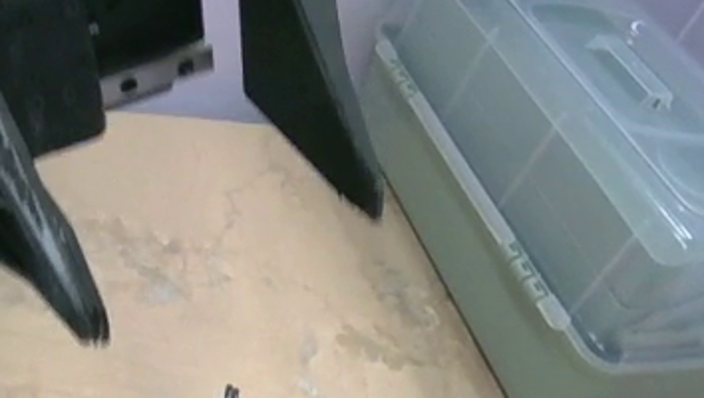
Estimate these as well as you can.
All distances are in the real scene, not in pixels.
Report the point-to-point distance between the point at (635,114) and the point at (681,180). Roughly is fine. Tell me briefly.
Roughly 0.08 metres in a straight line.

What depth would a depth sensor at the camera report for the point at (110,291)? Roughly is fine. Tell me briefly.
The depth is 0.65 metres.

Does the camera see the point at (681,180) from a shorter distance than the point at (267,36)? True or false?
false

